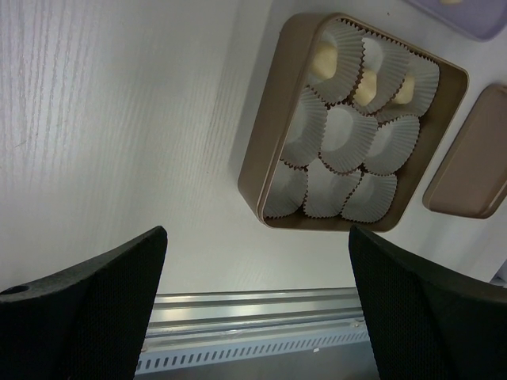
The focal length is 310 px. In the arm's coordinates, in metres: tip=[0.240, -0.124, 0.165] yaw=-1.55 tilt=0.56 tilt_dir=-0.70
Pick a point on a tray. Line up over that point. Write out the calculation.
Tray: pixel (302, 32)
Spot straight below the gripper: (189, 139)
Error right in the image ≈ 0.088 m
Error up in the image ≈ 0.086 m
Image right, in the arm's axes = (cos(yaw), sin(yaw)) = (cos(-1.55), sin(-1.55)) = (0.021, -1.000)
Image up, in the arm's axes = (-sin(yaw), cos(yaw)) = (1.000, 0.021)
Move = error right * image right + error up * image up = 0.088 * (0.021, -1.000) + 0.086 * (1.000, 0.021) = (0.088, -0.086) m
New position = tip + move = (0.240, -0.124) + (0.088, -0.086) = (0.328, -0.210) m
Length of the move = sqrt(0.088^2 + (-0.086)^2) = 0.123 m
Already lined up (within 0.02 m)? 0.123 >= 0.02, so no
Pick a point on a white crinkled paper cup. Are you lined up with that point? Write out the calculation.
White crinkled paper cup: pixel (303, 140)
Spot straight below the gripper: (189, 139)
Error right in the image ≈ 0.109 m
Error up in the image ≈ -0.010 m
Image right, in the arm's axes = (cos(yaw), sin(yaw)) = (cos(-1.55), sin(-1.55)) = (0.021, -1.000)
Image up, in the arm's axes = (-sin(yaw), cos(yaw)) = (1.000, 0.021)
Move = error right * image right + error up * image up = 0.109 * (0.021, -1.000) + (-0.010) * (1.000, 0.021) = (-0.008, -0.109) m
New position = tip + move = (0.240, -0.124) + (-0.008, -0.109) = (0.232, -0.233) m
Length of the move = sqrt((-0.008)^2 + (-0.109)^2) = 0.109 m
Lined up (within 0.02 m)? 0.109 >= 0.02, so no
